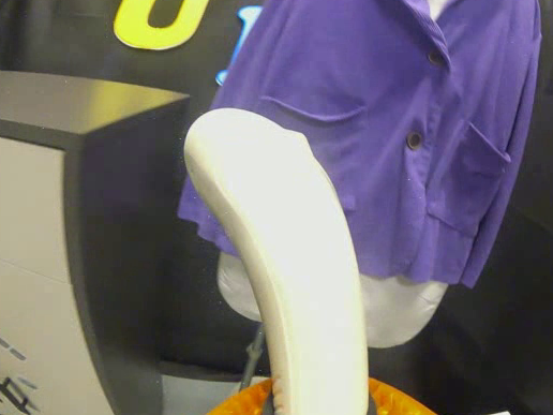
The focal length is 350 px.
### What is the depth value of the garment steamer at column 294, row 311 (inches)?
4.2

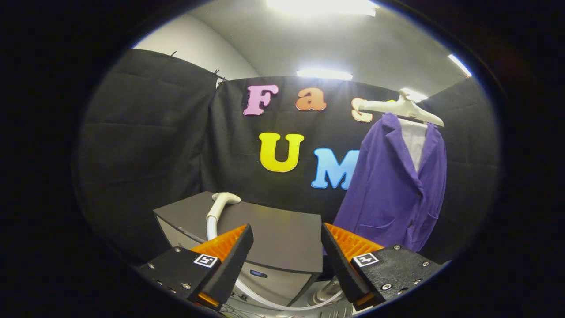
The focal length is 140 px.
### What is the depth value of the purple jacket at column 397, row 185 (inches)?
13.3

